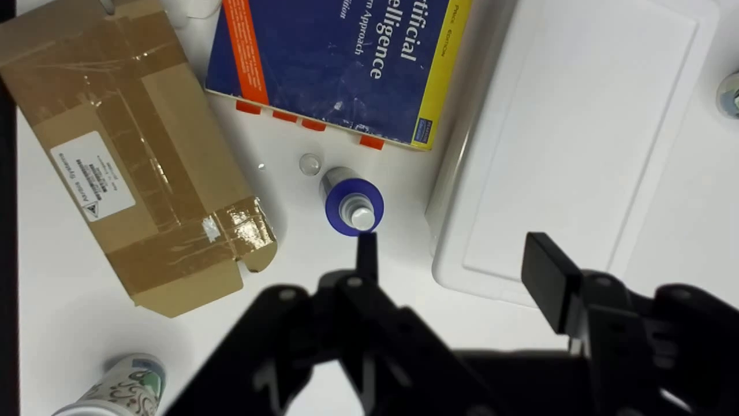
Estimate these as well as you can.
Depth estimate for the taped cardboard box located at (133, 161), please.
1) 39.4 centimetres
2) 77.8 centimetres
1) 39.4 centimetres
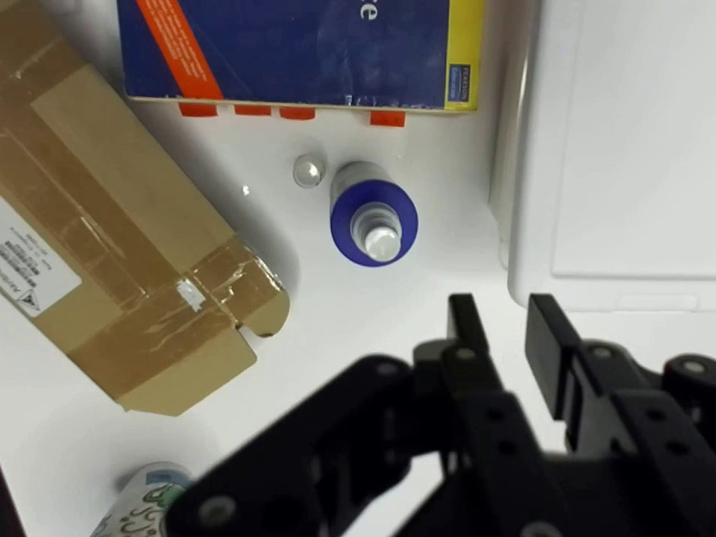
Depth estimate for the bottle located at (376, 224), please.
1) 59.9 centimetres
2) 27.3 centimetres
2) 27.3 centimetres
